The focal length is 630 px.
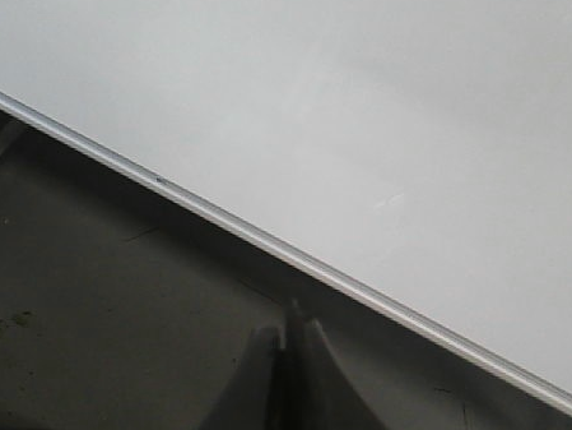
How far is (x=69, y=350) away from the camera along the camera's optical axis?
46.91 inches

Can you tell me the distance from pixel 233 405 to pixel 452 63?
379 mm

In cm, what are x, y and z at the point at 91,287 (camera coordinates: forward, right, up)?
(124.9, -38.8, -14.4)

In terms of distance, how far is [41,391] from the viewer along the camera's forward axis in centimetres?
115.2

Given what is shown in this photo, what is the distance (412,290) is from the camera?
1.660ft

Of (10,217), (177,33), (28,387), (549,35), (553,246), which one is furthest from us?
(10,217)

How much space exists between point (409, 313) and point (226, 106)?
0.738 feet

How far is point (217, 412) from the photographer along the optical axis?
0.274 feet

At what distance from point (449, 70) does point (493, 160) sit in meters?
0.070

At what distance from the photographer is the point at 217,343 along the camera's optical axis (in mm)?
1210

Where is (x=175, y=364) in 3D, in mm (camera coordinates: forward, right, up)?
(1189, -209, -281)

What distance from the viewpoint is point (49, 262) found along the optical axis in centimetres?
126.9

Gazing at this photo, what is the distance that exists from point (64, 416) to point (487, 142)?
0.971 m

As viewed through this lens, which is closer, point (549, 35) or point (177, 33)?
point (549, 35)

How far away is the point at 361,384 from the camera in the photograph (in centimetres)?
118.4

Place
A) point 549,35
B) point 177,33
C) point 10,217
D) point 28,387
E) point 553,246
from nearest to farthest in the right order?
point 549,35 < point 553,246 < point 177,33 < point 28,387 < point 10,217

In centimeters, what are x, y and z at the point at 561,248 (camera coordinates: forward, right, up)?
(44.4, 19.2, -2.3)

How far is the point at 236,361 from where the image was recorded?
3.921 feet

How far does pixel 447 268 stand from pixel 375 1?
0.674 feet

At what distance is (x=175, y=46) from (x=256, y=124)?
0.300 ft

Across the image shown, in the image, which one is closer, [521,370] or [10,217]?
[521,370]

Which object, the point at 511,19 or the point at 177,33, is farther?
the point at 177,33

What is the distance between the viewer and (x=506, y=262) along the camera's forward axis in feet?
1.523
